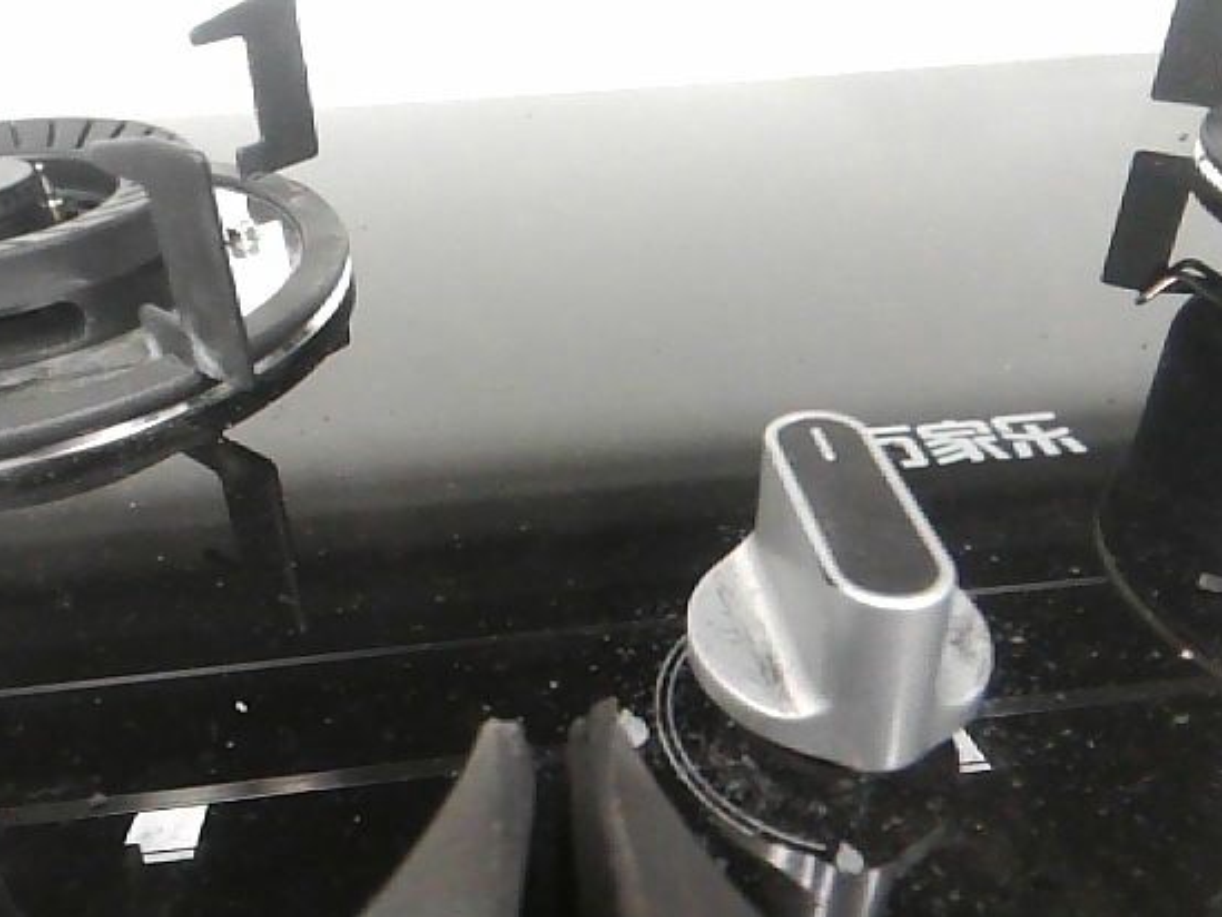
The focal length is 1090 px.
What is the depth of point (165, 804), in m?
0.170
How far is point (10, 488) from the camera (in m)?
0.248
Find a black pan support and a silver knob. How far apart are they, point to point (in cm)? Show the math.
Black pan support: pixel (41, 268), depth ≈ 27.5 cm
Silver knob: pixel (844, 597), depth ≈ 13.0 cm
Gap in the image plane ≈ 17.5 cm
Depth gap = 27.5 - 13.0 = 14.5 cm
Straight-line distance = √(gap in the image plane² + depth gap²) = √(17.5² + 14.5²) = 22.7 cm
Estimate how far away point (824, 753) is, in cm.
14.3
